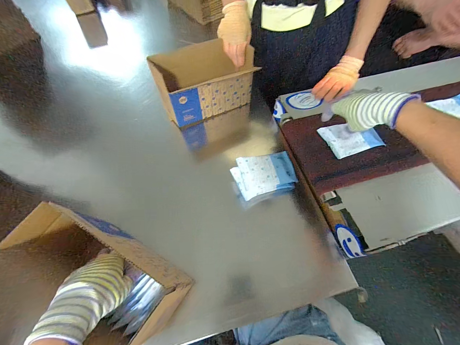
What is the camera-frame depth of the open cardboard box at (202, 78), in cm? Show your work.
Edge pixels: (156, 85), (253, 53)
Actual span across the view: about 29.7 cm
Apparent span = sqrt((253 - 156)^2 + (85 - 53)^2) = 102 px
Focal length: about 200 px
Depth = focal length * actual span / apparent span = 200 * 29.7 / 102 = 58.2 cm
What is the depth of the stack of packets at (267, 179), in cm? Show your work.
Edge pixels: (234, 182), (293, 165)
Actual span across the view: about 14.3 cm
Apparent span = sqrt((293 - 234)^2 + (182 - 165)^2) = 61 px
Depth = focal length * actual span / apparent span = 200 * 14.3 / 61 = 46.9 cm
